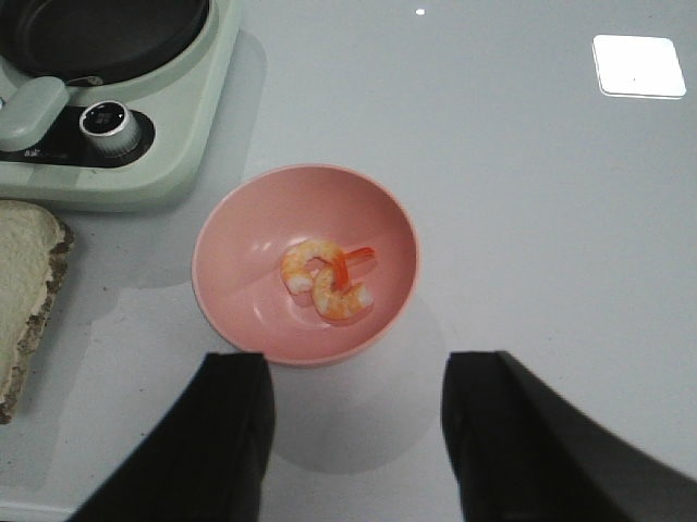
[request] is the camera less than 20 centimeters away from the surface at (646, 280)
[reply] no
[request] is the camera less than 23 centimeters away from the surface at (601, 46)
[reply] no
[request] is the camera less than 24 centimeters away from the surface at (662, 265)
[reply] no
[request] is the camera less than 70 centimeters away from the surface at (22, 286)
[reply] yes
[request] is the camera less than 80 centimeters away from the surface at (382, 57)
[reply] yes
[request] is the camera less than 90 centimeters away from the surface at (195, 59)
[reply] yes
